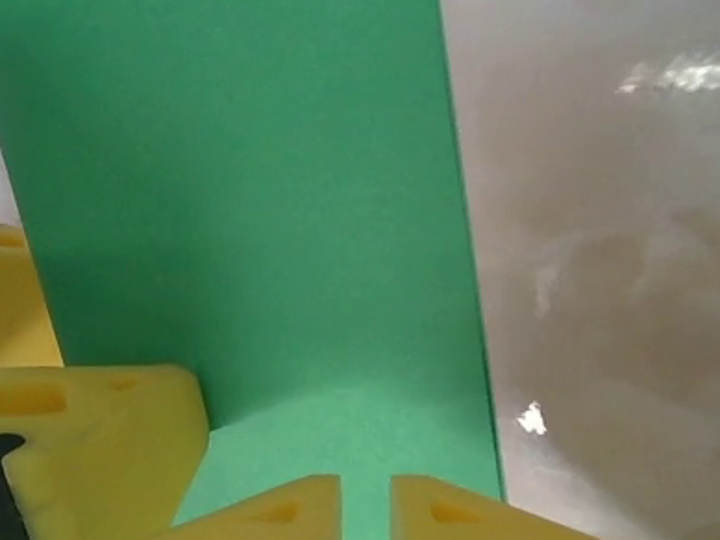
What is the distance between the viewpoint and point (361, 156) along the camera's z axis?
103 millimetres

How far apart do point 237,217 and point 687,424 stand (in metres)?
0.068

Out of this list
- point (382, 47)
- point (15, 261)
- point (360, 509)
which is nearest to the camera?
point (382, 47)

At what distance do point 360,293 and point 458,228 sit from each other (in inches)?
0.78

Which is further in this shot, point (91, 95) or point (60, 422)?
point (91, 95)

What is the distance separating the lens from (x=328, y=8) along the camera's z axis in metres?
0.099

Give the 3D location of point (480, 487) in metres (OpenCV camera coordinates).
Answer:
(0.018, 0.032, 0.109)

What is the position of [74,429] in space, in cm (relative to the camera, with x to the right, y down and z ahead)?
(-3.5, 2.0, 9.1)

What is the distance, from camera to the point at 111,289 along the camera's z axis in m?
0.122

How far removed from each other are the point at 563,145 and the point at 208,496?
93 millimetres

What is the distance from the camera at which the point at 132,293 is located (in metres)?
0.121

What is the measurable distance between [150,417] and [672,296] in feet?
0.235

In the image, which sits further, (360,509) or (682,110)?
(360,509)

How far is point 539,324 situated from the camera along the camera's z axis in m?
0.094

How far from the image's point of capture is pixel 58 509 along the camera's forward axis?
0.086 metres

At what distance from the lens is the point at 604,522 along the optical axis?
96 mm

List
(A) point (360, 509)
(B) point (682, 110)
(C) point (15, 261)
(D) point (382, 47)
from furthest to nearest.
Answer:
(C) point (15, 261), (A) point (360, 509), (D) point (382, 47), (B) point (682, 110)

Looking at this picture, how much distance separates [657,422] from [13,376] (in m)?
0.083

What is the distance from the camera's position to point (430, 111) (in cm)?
9.5

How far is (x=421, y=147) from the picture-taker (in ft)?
0.321

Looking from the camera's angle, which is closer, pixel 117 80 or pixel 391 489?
pixel 391 489

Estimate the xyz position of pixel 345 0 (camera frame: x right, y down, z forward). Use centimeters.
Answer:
(-0.2, -3.7, 9.7)

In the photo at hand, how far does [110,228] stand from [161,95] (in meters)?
0.023
